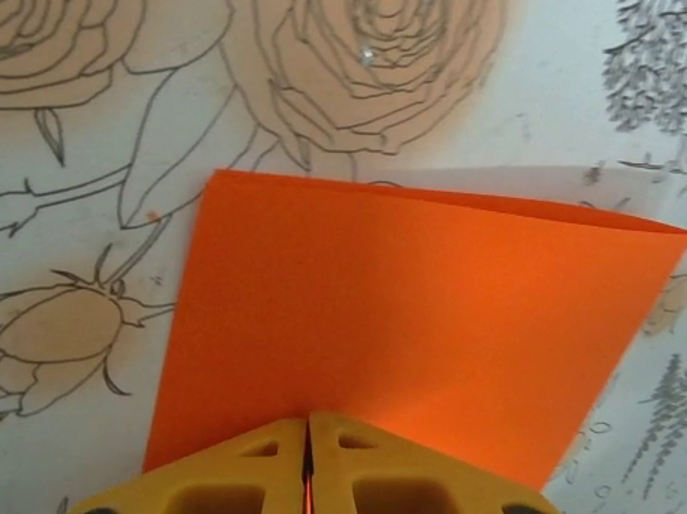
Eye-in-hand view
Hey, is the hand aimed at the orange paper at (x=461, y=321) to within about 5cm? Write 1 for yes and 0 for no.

1

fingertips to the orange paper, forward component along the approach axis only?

1.0cm

